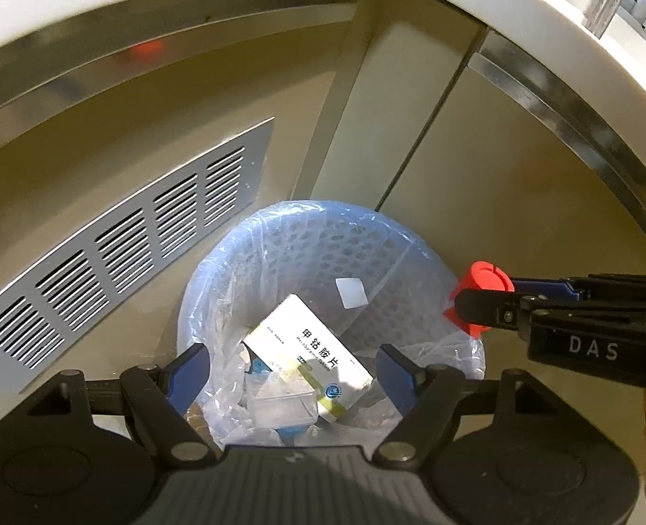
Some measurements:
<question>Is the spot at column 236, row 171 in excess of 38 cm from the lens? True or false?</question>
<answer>false</answer>
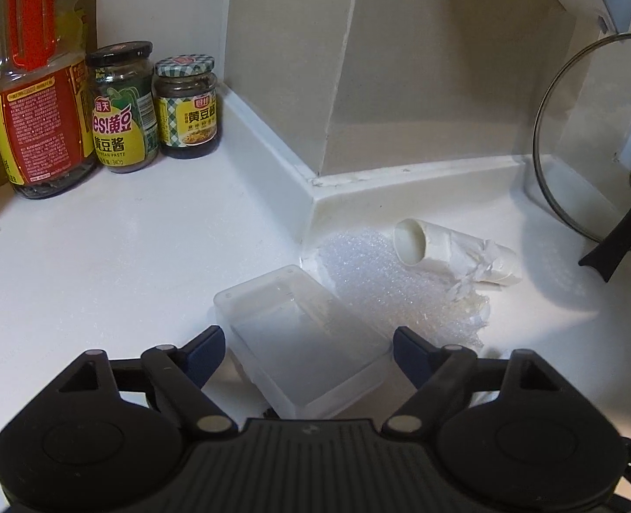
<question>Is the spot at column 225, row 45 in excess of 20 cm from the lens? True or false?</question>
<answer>true</answer>
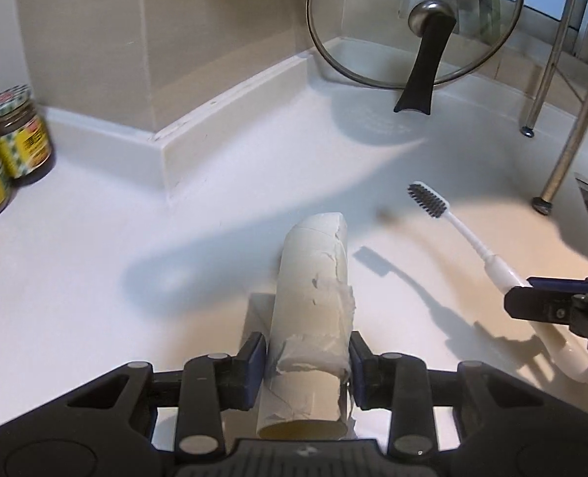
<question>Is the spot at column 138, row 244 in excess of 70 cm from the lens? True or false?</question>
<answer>false</answer>
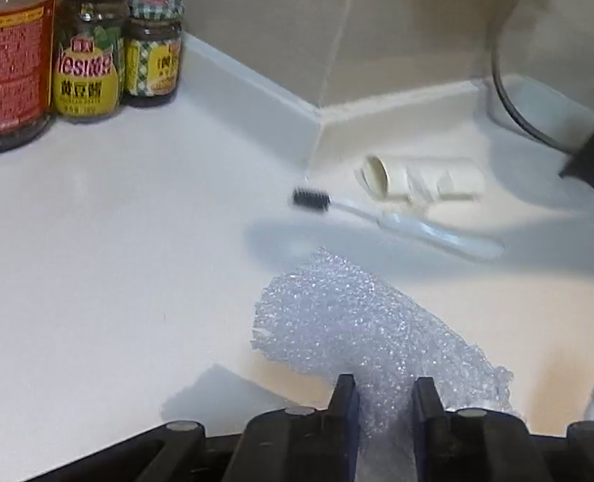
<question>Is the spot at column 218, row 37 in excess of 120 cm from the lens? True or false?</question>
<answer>false</answer>
